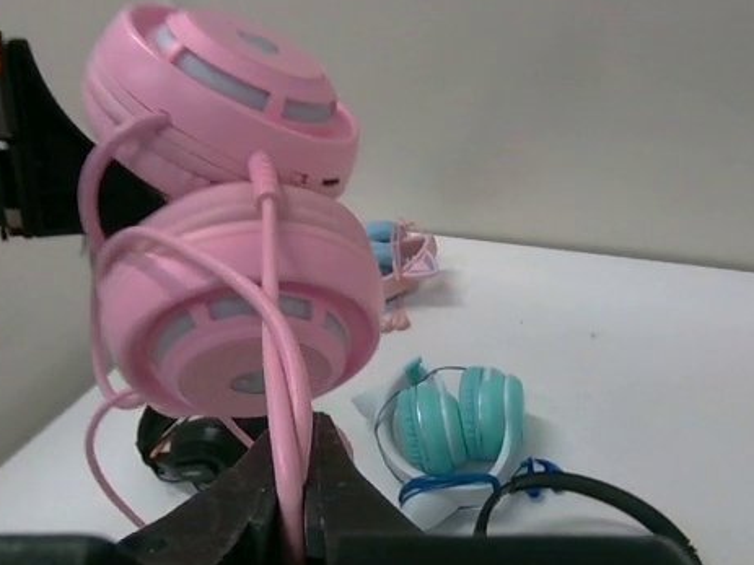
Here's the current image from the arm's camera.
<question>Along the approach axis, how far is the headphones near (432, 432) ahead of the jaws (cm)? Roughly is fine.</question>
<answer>22 cm.</answer>
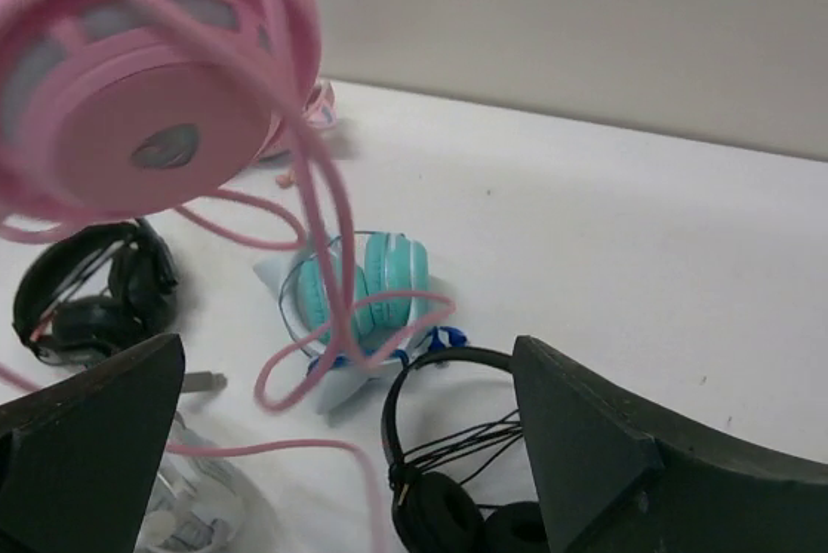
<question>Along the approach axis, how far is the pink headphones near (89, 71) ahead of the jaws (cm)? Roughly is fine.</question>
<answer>3 cm.</answer>
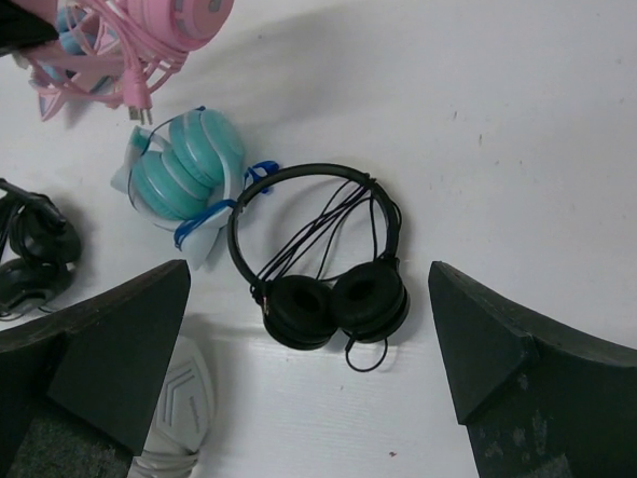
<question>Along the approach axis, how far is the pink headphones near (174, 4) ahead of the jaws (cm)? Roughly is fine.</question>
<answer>25 cm.</answer>
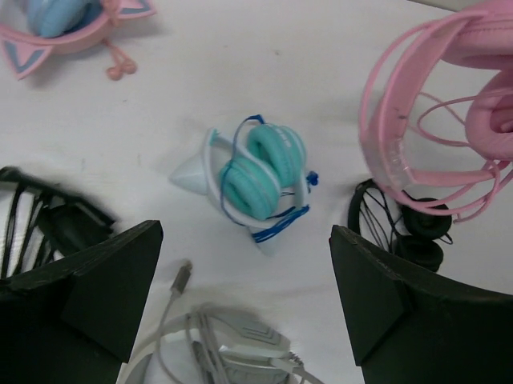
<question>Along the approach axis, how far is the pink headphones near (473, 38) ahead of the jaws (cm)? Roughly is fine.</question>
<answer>18 cm.</answer>
